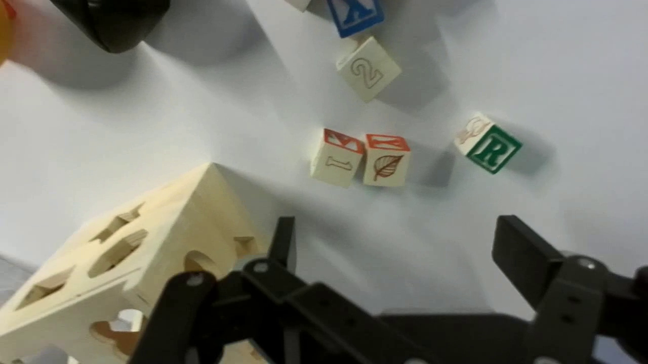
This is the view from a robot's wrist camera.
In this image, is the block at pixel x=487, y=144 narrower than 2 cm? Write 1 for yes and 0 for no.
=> 0
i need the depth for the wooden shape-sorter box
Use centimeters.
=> 22.2 cm
